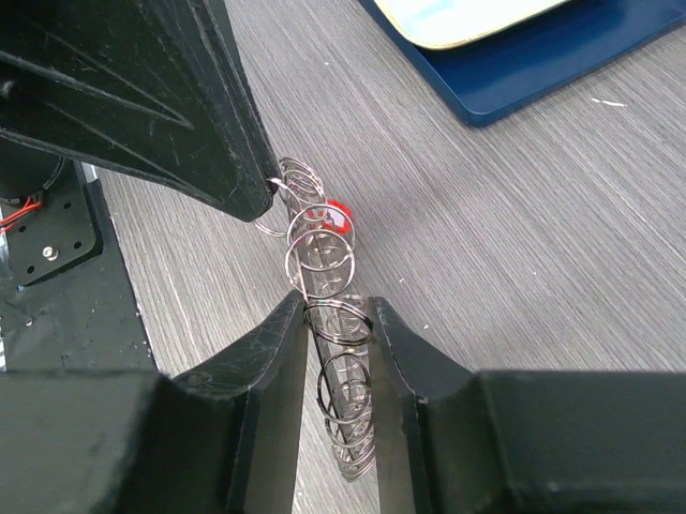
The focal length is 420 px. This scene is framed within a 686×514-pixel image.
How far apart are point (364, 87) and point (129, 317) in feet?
0.83

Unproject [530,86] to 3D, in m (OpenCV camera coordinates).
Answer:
(0.140, -0.129, 0.314)

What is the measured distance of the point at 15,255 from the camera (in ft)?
1.06

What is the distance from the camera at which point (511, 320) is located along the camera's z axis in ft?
0.85

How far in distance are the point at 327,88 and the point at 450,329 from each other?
0.712 feet

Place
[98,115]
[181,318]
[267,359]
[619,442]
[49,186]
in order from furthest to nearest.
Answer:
[49,186], [181,318], [98,115], [267,359], [619,442]

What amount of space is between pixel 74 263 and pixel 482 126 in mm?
324

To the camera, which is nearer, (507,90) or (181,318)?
(181,318)

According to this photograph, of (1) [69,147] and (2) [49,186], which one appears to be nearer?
(1) [69,147]

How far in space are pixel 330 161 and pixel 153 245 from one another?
0.15 metres

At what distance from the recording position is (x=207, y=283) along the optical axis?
0.30 metres

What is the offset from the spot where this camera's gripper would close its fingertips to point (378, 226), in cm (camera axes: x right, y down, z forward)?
(2.7, -3.9, 14.5)

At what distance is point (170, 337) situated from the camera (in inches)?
11.35

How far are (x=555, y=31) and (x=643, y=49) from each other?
6.4cm

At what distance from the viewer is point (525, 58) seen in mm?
324

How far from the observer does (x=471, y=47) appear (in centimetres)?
33.4

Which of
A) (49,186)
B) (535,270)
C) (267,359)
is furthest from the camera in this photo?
(49,186)

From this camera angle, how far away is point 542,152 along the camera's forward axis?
0.969 ft

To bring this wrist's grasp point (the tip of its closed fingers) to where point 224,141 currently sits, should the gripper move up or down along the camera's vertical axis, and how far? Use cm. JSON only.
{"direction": "up", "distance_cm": 5.0}

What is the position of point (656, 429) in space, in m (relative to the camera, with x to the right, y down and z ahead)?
(0.024, 0.013, 0.032)

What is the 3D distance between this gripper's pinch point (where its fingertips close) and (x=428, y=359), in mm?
64

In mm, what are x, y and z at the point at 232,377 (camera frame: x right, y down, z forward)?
(-20, 22, 76)

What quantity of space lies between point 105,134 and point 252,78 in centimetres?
27.2

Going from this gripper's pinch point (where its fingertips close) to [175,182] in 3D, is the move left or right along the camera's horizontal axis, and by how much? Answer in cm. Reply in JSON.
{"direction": "left", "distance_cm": 4.8}

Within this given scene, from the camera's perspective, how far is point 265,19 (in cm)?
38.4

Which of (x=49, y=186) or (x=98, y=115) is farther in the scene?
(x=49, y=186)

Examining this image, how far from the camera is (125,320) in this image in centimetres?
29.7
